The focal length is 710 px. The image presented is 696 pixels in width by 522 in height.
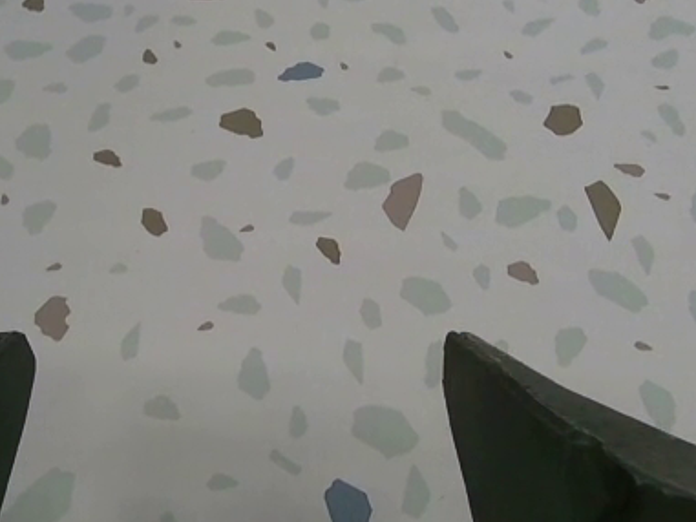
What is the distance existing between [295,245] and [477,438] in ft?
0.439

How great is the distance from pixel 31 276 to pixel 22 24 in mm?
143

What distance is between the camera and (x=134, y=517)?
0.656 ft

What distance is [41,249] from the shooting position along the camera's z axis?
0.247 meters

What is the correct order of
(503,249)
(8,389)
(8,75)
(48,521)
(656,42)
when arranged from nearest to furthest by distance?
(8,389) < (48,521) < (503,249) < (8,75) < (656,42)

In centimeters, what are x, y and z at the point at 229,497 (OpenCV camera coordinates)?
(-3.4, 6.8, 20.5)

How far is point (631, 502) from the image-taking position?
0.262 ft

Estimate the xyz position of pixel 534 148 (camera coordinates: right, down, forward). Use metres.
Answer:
(0.072, -0.044, 0.286)

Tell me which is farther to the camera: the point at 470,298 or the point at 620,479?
the point at 470,298

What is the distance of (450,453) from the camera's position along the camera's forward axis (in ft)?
0.712

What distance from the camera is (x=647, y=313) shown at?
0.813 feet

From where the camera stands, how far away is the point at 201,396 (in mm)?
221

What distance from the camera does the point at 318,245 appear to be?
0.255 meters

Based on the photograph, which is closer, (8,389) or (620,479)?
(620,479)

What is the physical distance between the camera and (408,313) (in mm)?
242

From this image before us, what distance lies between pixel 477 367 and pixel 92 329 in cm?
14.7

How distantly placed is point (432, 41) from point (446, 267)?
120 millimetres

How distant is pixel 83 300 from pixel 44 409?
0.131 feet

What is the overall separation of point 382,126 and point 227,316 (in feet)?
0.342

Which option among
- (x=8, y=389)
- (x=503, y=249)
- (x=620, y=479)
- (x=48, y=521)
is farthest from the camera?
(x=503, y=249)

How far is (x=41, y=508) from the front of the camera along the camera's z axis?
0.199 metres

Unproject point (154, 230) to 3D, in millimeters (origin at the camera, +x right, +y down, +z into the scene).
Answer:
(-71, -11, 255)

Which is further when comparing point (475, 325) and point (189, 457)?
point (475, 325)
